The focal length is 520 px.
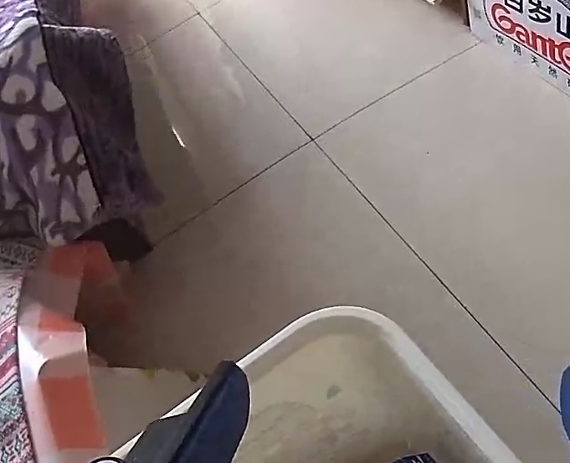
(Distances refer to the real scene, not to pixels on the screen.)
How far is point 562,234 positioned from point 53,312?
1.733 ft

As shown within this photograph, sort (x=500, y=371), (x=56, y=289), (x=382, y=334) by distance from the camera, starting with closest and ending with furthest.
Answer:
(x=382, y=334), (x=500, y=371), (x=56, y=289)

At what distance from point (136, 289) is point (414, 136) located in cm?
43.3

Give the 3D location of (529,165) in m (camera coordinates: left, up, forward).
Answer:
(-0.298, 0.084, 0.583)

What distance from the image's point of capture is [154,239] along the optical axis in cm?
73.2

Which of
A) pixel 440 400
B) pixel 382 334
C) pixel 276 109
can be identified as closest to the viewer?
pixel 440 400

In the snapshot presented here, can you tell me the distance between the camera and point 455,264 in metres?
0.55

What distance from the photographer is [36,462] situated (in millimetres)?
280

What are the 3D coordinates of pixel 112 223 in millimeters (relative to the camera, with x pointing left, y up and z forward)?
(225, 11, 643)

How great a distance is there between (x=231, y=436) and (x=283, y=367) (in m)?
0.18

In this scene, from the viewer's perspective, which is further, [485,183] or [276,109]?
[276,109]

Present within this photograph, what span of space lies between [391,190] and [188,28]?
69.4 centimetres

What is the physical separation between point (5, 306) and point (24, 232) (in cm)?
16.5

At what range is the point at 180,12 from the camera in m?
1.15

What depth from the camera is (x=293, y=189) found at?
691mm

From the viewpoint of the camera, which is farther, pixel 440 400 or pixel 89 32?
pixel 89 32

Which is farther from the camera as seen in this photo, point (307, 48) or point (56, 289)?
point (307, 48)

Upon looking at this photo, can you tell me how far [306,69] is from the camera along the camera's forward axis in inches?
32.99

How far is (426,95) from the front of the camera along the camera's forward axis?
70.8cm

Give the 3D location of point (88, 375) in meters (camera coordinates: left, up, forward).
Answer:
(0.145, -0.099, 0.341)

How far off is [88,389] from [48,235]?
23.0cm

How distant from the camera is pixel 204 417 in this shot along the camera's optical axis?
0.09m

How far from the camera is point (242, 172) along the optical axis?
29.30 inches
